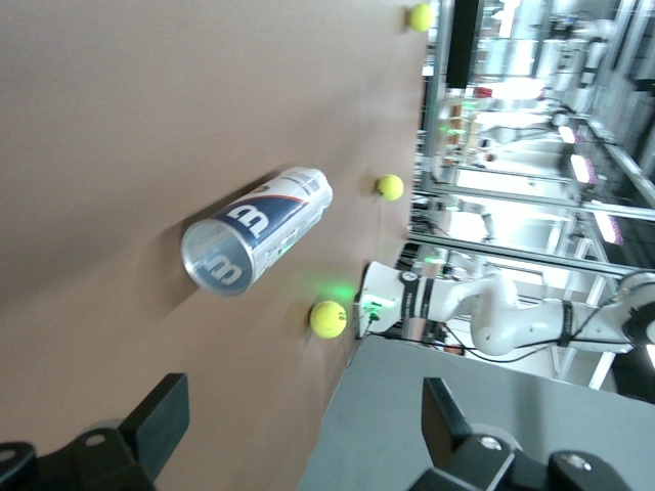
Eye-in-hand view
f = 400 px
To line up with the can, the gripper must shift left.
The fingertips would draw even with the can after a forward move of 0.200 m.
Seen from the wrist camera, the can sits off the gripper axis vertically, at 0.048 m up.
